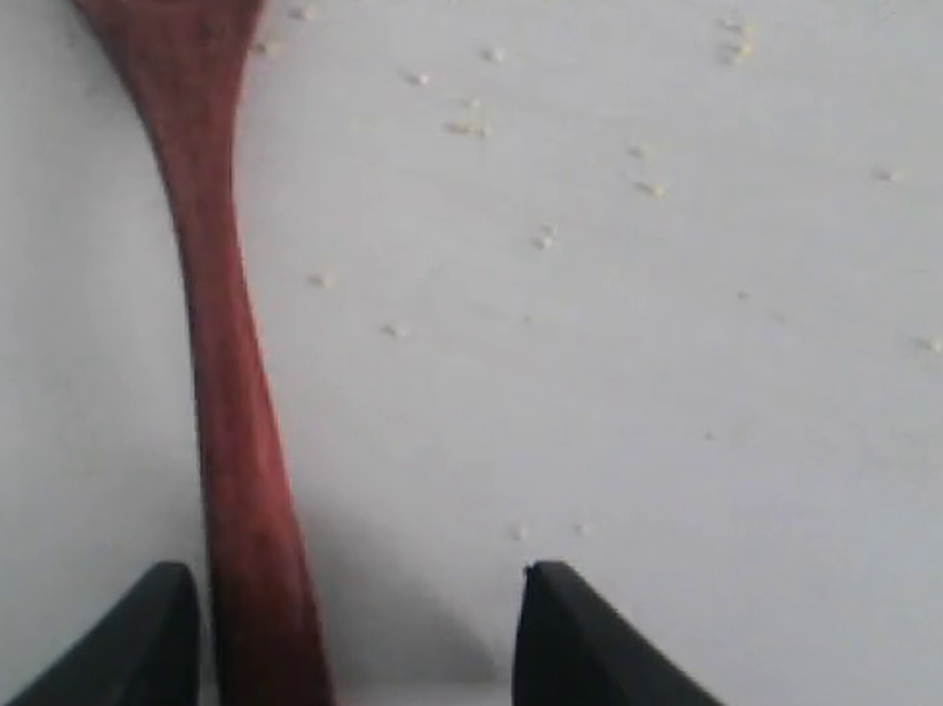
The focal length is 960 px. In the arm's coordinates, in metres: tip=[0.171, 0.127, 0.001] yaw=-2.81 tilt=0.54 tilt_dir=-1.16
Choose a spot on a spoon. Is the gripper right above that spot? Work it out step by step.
Spoon: pixel (172, 16)
Spot straight below the gripper: (362, 622)
Offset right in the image ≈ -0.030 m
Offset up in the image ≈ 0.088 m
Image right, in the arm's axes = (cos(yaw), sin(yaw)) = (cos(-2.81), sin(-2.81)) = (-0.946, -0.326)
Image up, in the arm's axes = (-sin(yaw), cos(yaw)) = (0.326, -0.946)
Move = offset right · image right + offset up · image up = -0.030 · (-0.946, -0.326) + 0.088 · (0.326, -0.946) = (0.057, -0.073) m
Goal = tip + move = (0.171, 0.127) + (0.057, -0.073) = (0.228, 0.054) m
Distance to move = √(0.057² + (-0.073)²) = 0.093 m
Lined up (within 0.02 m)? 0.093 ≥ 0.02, so no
